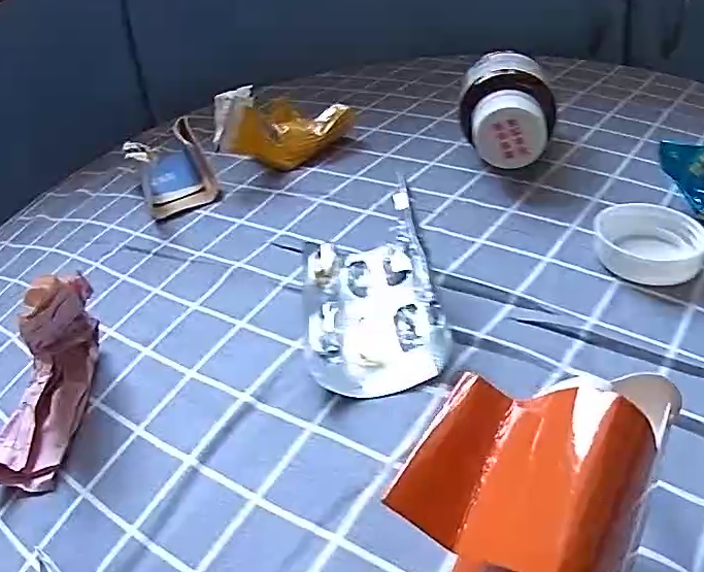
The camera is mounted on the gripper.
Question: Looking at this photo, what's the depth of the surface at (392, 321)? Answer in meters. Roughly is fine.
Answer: around 0.20 m

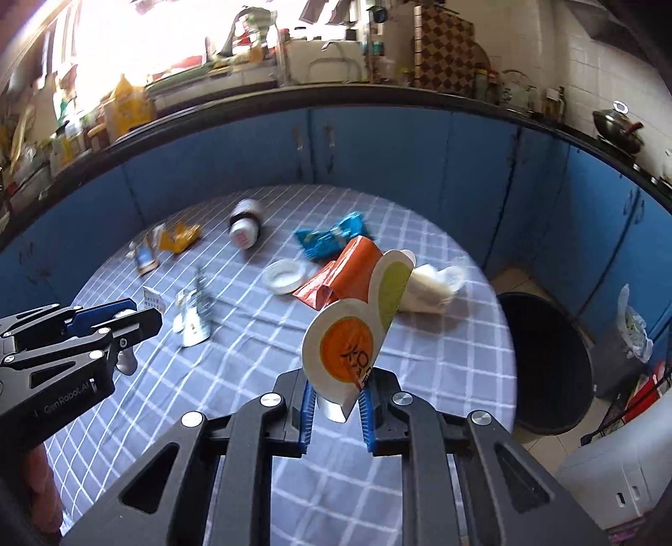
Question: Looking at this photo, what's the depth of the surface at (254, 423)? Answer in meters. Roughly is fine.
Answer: around 0.06 m

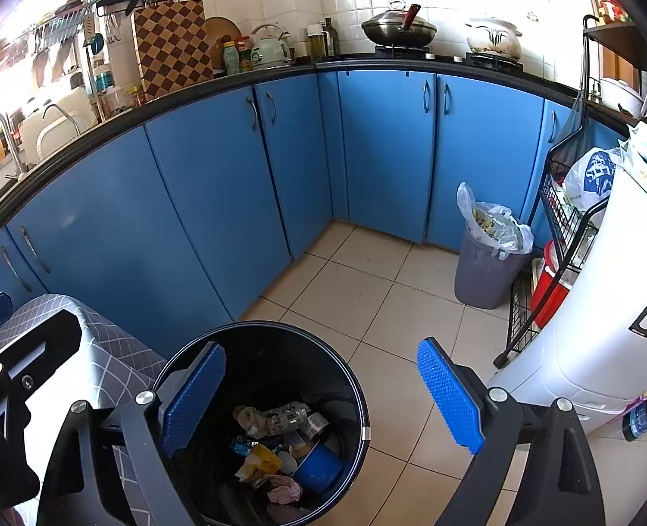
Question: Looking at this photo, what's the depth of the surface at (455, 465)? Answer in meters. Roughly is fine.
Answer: around 0.49 m

